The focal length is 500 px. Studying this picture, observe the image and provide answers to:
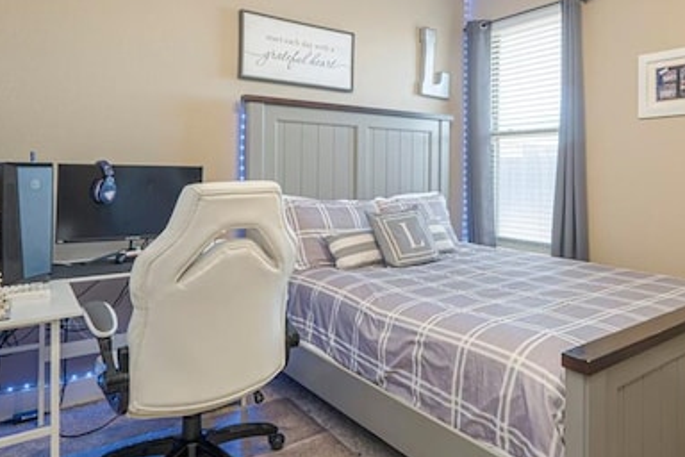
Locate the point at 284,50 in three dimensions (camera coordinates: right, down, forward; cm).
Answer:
(-38, -124, 343)

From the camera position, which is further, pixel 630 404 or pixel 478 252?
pixel 478 252

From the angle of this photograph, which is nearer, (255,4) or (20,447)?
(20,447)

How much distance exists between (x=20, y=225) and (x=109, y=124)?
83cm

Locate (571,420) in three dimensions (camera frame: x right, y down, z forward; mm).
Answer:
(636, 524, 1347)

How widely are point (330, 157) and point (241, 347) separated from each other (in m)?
1.95

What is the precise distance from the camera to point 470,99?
165 inches

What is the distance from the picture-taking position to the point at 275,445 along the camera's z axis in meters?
2.33

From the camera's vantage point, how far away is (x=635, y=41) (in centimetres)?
295

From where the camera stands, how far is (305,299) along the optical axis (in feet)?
8.80

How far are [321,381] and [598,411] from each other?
147 centimetres

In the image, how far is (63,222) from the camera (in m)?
2.77

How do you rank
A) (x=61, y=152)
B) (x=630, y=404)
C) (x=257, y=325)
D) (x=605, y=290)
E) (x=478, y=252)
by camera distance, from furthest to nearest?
1. (x=478, y=252)
2. (x=61, y=152)
3. (x=605, y=290)
4. (x=257, y=325)
5. (x=630, y=404)

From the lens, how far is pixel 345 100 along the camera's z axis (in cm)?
375

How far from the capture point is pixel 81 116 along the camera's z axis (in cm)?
290

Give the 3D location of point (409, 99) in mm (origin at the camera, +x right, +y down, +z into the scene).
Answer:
(574, -1091, 4044)

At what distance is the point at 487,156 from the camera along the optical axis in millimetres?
4074

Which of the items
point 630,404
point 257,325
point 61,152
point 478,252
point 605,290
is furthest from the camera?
point 478,252

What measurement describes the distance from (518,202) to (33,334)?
10.9 ft

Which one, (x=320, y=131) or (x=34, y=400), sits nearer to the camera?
(x=34, y=400)

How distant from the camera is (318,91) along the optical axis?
11.9ft

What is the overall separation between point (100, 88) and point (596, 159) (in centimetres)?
314

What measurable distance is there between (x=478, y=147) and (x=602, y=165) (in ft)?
3.66
